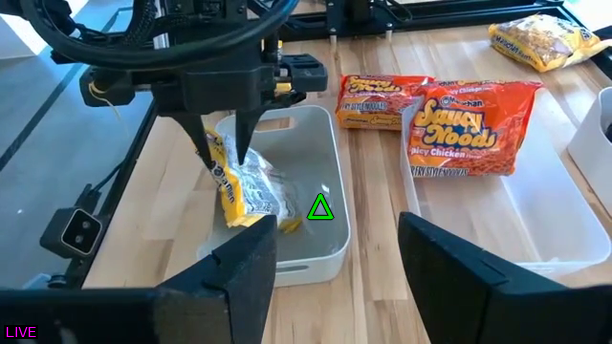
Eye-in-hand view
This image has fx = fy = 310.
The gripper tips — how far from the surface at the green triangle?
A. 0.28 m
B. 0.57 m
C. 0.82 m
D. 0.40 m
A
